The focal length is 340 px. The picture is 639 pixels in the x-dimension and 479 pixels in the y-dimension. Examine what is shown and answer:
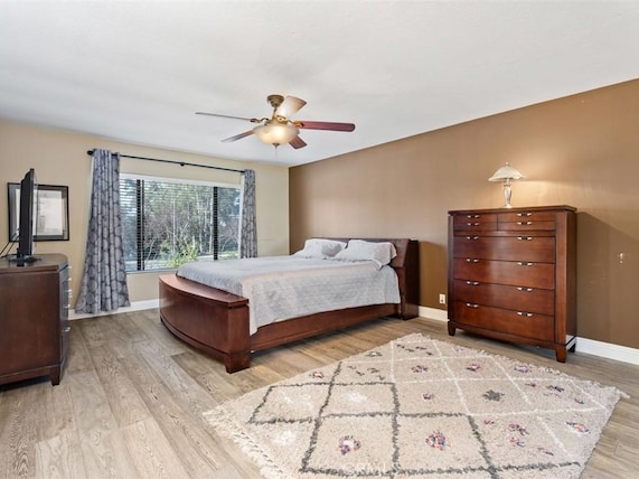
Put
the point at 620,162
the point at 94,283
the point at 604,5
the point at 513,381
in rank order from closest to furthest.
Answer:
the point at 604,5
the point at 513,381
the point at 620,162
the point at 94,283

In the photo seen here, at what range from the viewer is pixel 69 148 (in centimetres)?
429

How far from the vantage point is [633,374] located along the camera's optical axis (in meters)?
2.83

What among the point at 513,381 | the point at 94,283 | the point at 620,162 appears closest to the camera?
the point at 513,381

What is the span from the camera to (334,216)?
5.88 metres

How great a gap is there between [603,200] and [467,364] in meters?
1.98

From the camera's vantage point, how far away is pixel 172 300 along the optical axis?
3.56 metres

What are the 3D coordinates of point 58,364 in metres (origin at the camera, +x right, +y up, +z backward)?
(-1.96, -0.94, -2.47)

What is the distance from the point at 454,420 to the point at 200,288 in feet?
8.07

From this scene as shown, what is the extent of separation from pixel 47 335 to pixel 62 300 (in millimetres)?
276

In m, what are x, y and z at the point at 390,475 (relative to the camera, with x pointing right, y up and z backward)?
(0.33, -1.10, -1.60)

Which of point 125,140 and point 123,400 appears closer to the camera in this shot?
point 123,400

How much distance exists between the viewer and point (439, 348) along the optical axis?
3.32 meters

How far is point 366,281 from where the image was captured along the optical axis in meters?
4.08

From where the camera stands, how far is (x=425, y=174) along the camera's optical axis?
4592mm

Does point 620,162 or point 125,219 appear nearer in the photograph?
point 620,162

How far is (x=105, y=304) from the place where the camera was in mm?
4417

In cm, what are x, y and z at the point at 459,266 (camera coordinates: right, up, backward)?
(149, -29, -368)

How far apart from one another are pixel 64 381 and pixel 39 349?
1.04ft

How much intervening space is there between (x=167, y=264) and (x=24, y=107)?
2633 mm

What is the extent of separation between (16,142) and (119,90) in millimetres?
2052

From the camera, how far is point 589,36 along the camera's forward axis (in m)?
2.39

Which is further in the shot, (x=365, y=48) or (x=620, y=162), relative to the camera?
(x=620, y=162)
